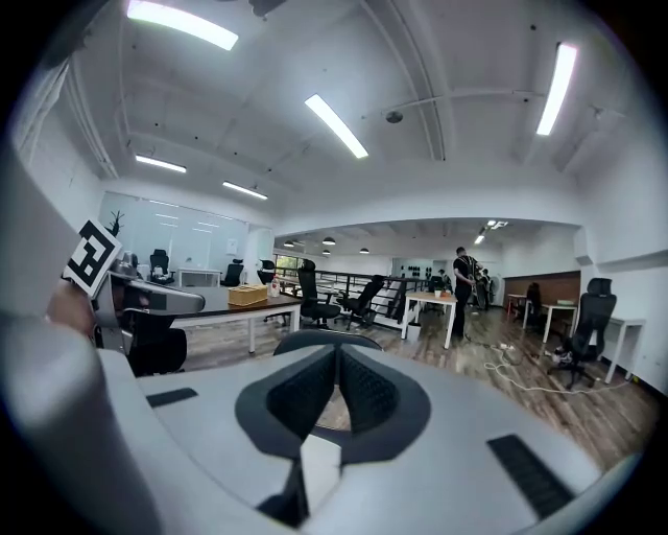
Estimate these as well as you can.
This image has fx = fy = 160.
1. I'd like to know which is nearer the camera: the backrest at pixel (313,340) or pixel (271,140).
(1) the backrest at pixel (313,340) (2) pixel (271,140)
1
